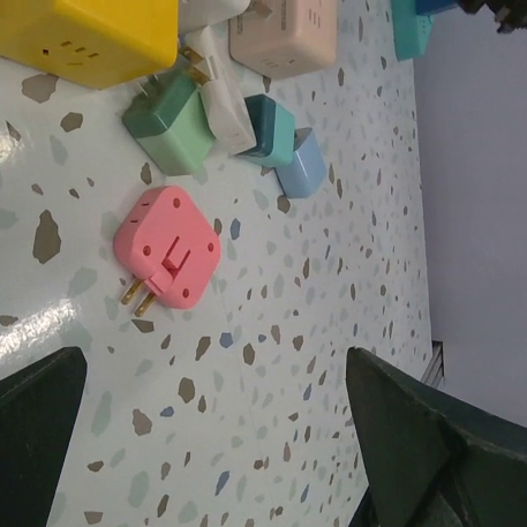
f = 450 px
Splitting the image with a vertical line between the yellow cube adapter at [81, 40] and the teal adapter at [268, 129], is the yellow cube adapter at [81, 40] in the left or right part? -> Left
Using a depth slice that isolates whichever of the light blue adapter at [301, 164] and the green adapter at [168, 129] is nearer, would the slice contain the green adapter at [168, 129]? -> Yes
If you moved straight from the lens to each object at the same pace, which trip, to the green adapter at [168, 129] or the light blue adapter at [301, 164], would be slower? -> The light blue adapter
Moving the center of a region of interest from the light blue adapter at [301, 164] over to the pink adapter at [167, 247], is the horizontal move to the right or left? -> Left
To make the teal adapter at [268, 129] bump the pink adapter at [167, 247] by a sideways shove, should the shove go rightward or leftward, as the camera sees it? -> Leftward
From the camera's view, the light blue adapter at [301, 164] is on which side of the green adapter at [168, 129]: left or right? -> Right
